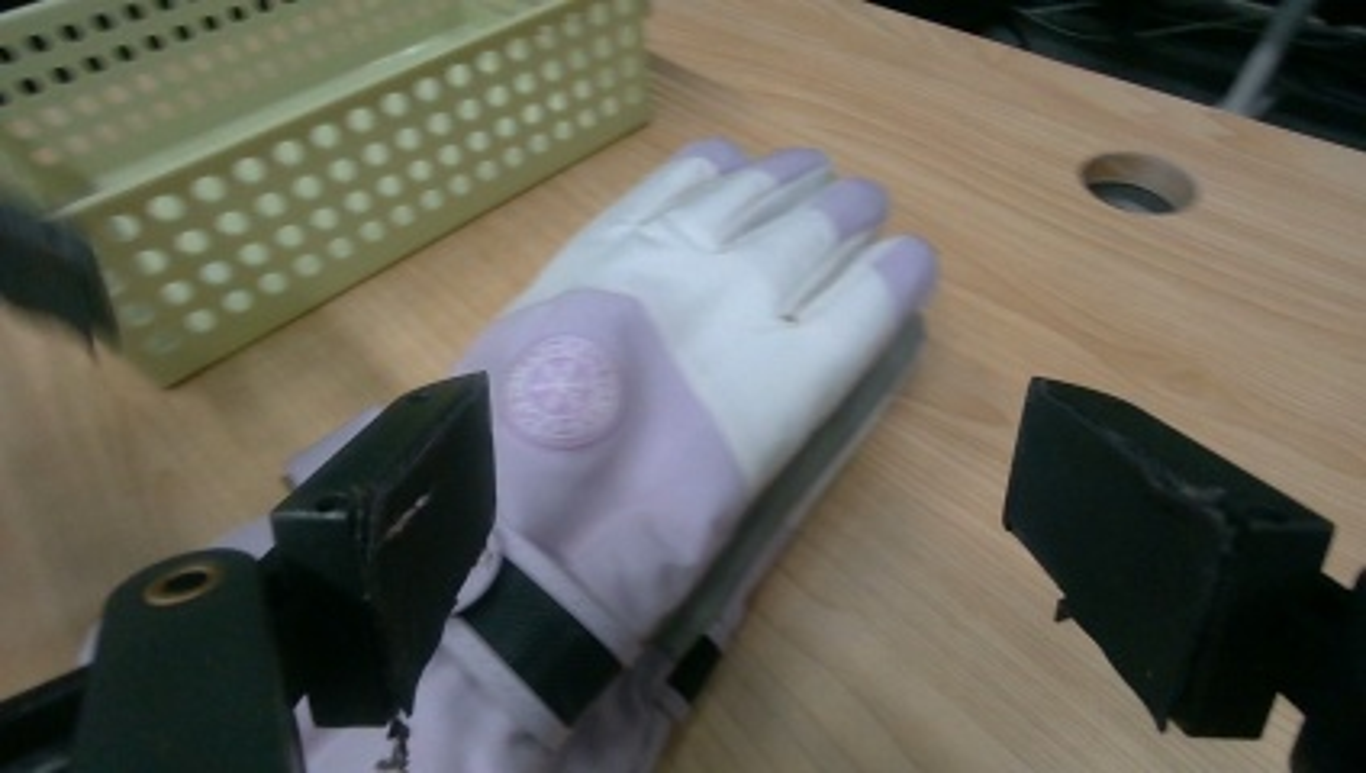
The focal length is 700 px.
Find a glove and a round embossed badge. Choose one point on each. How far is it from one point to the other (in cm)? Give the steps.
Glove: pixel (694, 330), depth ≈ 18.6 cm
Round embossed badge: pixel (562, 394), depth ≈ 16.5 cm
Offset across the image ≈ 3.6 cm
Depth offset = 18.6 - 16.5 = 2.1 cm
Straight-line distance = sqrt(offset across the image^2 + depth offset^2) = sqrt(3.6^2 + 2.1^2) = 4.2 cm
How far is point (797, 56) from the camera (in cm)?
42.0
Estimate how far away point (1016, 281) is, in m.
0.289
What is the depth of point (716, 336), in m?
0.185
